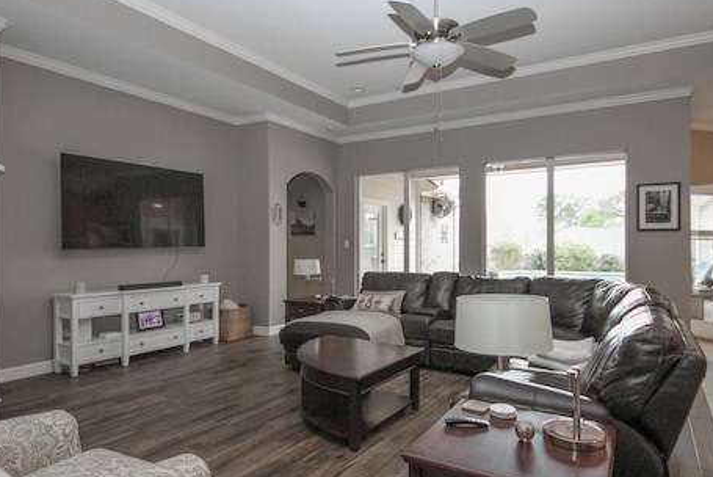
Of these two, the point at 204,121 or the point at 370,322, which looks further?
the point at 204,121

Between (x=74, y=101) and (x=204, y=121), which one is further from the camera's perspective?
(x=204, y=121)

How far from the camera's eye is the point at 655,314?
2054 mm

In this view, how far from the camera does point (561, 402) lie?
1873mm

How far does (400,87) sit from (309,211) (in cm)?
275

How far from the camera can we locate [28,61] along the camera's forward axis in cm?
441

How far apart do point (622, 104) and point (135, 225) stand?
5.75m

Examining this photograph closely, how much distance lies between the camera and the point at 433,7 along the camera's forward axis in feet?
12.8

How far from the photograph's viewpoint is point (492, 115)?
5.96m

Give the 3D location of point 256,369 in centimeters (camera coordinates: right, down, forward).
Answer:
(-99, 130, 456)

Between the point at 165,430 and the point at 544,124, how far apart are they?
5285 millimetres

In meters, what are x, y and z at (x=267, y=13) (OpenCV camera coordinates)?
(-0.78, -2.00, 4.07)

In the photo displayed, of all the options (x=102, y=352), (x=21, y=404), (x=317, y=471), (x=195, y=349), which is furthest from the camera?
(x=195, y=349)

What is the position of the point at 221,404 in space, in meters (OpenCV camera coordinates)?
(-1.05, 1.30, 3.61)

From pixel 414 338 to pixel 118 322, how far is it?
3.24 meters

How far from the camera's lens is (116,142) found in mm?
5137

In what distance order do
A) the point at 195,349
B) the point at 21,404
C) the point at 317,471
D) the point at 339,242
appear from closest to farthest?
the point at 317,471, the point at 21,404, the point at 195,349, the point at 339,242

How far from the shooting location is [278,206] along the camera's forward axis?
6.27 meters

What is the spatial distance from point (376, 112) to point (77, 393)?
4.72m

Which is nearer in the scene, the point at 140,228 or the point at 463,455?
the point at 463,455

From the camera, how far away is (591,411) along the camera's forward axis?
179cm

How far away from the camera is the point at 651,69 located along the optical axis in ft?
14.6

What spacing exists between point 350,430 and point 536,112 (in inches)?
183
